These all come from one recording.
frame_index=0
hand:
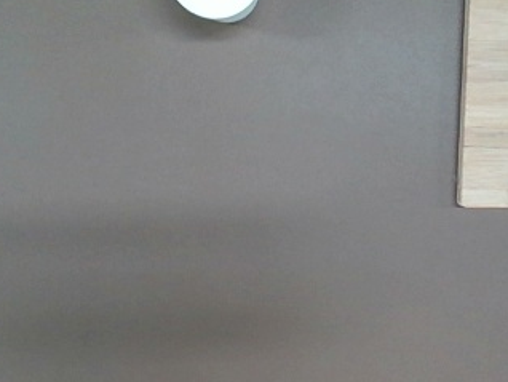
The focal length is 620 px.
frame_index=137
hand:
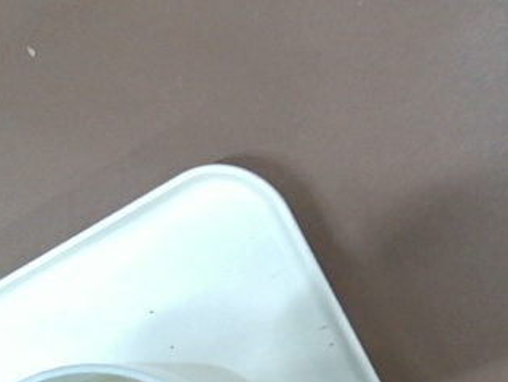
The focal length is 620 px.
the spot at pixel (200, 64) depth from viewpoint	26.9 cm.
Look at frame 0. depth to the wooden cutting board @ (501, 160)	54.9 cm.
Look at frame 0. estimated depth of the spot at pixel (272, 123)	58.0 cm.
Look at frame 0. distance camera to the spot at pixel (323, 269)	58.7 cm.
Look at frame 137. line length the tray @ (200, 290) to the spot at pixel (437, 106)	12.6 cm.
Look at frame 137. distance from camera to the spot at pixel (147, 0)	27.4 cm.
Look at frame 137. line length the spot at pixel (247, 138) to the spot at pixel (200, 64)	3.6 cm.
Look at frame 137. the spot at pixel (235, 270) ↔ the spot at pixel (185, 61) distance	9.1 cm.
